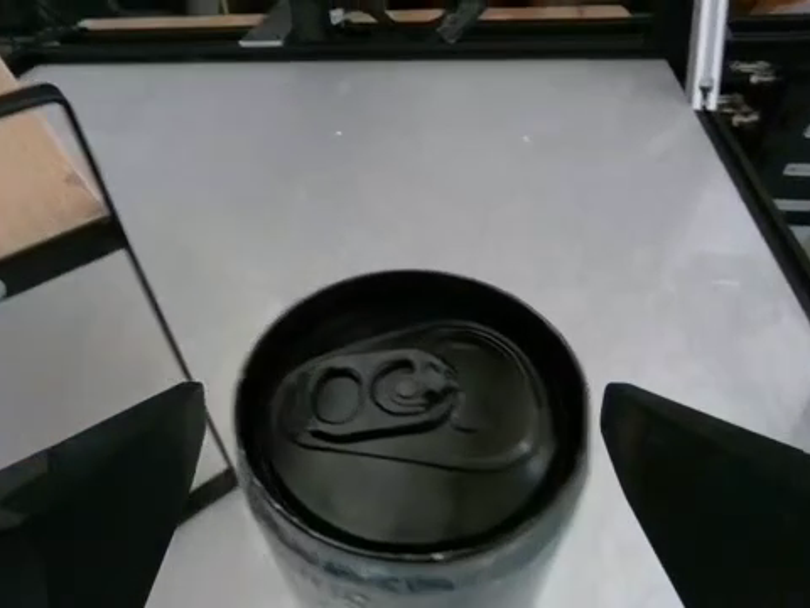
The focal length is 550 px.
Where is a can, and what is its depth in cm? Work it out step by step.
Pixel: (414, 390)
Edge pixels: (237, 439), (586, 439)
Size in pixels = 586 − 237 = 349 px
Actual size ≈ 5.2 cm
Depth = focal length × actual size / size in pixels = 550 × 5.2 / 349 = 8.2 cm
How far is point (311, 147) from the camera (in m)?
0.47
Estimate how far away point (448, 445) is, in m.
0.08
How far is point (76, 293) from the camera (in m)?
0.37
